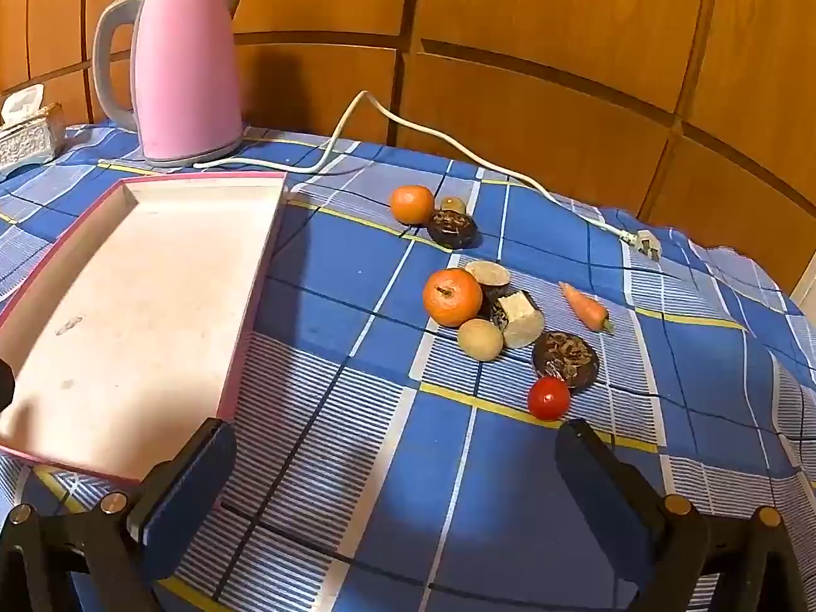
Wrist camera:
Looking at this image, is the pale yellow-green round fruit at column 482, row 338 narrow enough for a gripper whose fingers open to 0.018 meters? nope
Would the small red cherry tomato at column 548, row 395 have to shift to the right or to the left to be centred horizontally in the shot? left
